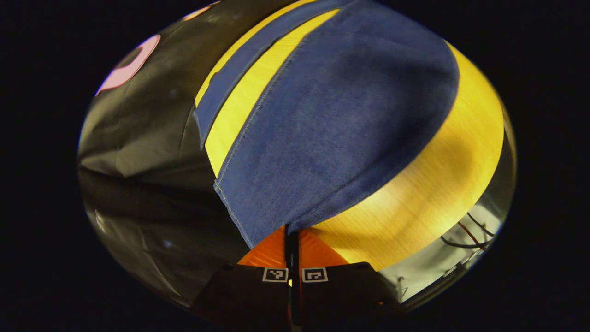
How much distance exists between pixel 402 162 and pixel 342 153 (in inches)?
1.86

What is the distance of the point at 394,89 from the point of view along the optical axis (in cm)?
7.9

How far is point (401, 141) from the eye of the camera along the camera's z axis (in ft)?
0.271

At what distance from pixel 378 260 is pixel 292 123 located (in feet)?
0.558

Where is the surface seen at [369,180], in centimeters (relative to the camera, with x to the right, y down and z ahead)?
(5.4, 1.0, 9.7)

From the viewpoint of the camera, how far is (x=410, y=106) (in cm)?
7.3

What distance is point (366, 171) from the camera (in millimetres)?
98

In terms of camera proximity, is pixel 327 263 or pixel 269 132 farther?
pixel 269 132

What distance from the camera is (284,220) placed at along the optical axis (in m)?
0.141

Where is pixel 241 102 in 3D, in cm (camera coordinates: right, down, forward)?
(-8.9, -12.8, 21.3)

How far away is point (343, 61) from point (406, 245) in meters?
0.199

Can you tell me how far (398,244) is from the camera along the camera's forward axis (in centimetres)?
8.3

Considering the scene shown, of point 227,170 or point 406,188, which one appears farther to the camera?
point 227,170

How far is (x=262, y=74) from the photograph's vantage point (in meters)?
0.187

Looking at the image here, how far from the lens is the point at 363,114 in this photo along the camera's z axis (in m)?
0.097

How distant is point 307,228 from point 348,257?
53 mm

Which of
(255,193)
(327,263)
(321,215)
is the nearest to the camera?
(327,263)
